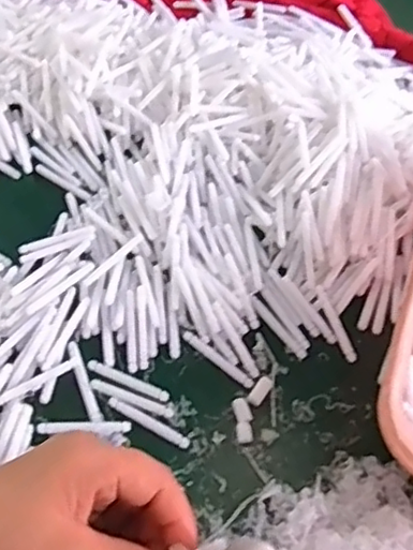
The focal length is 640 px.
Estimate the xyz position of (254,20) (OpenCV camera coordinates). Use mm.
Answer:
(50, -260, 627)

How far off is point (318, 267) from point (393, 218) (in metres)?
0.08

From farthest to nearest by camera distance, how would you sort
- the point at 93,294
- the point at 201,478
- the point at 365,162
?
the point at 365,162
the point at 93,294
the point at 201,478

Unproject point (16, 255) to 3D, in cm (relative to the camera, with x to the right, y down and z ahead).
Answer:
(-14.2, -1.6, 47.9)

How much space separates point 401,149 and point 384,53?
0.457 ft

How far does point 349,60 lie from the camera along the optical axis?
1.960ft

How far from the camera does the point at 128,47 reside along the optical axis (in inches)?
22.43

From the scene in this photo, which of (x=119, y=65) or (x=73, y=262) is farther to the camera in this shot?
(x=119, y=65)

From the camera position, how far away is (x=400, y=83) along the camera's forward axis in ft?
1.96

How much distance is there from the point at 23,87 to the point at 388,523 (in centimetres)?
43.5

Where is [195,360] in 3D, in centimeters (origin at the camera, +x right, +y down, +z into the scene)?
(-0.8, 5.7, 45.9)

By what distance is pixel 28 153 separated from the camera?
53.5cm

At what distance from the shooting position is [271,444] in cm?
43.6

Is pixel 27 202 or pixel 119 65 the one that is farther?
pixel 119 65

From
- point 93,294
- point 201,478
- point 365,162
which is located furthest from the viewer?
point 365,162

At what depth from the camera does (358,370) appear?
0.47 metres

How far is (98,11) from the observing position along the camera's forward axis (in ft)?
1.93

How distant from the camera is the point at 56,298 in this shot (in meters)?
0.46

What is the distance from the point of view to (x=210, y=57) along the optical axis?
558mm

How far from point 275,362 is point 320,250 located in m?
0.09

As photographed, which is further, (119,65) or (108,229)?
(119,65)

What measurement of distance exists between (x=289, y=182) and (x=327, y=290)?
91mm

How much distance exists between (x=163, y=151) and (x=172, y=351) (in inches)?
6.76
